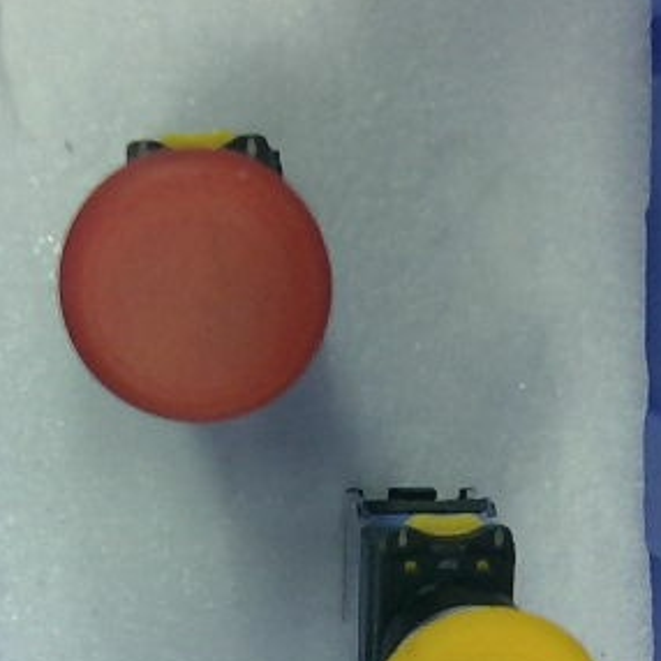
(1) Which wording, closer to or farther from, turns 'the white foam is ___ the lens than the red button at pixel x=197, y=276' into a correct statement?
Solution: Farther from.
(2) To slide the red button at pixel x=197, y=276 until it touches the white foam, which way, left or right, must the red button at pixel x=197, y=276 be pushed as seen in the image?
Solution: Right.
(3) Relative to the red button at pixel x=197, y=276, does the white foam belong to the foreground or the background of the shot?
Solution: The background.
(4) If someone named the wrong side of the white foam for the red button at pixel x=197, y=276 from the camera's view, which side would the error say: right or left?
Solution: Right.
